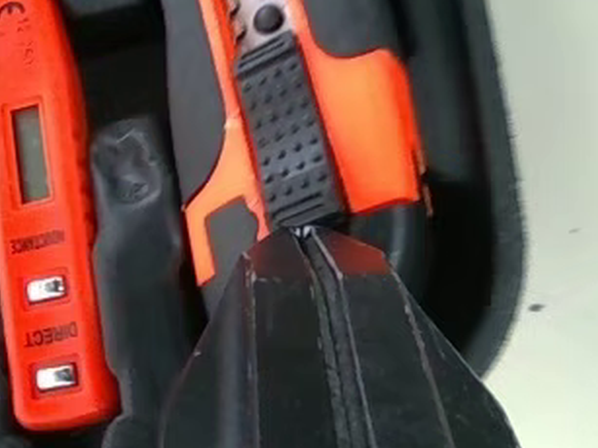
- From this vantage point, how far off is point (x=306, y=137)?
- 10.9 cm
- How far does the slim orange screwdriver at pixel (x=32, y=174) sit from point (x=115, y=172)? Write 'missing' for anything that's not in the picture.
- 1.4 cm
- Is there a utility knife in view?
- Yes
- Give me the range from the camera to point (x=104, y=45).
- 14.4 cm
